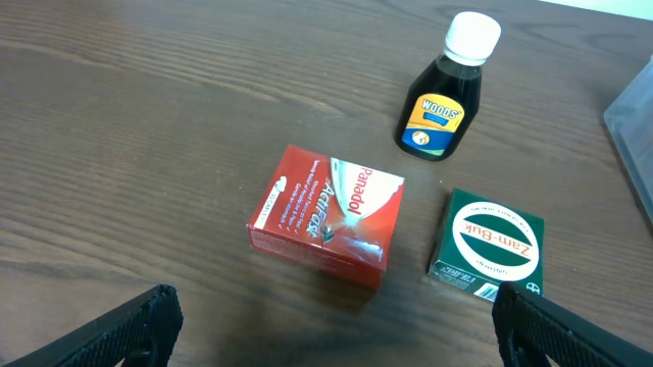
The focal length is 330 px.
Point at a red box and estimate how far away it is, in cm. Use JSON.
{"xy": [327, 216], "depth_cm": 20.6}
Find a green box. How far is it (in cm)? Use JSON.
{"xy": [489, 245], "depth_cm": 21.0}
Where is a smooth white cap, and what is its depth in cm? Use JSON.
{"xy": [474, 34], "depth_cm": 20.2}
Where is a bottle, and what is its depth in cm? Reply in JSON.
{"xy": [441, 102], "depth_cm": 23.6}
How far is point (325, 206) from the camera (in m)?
0.210
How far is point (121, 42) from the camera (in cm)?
34.5
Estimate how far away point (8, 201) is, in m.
0.226
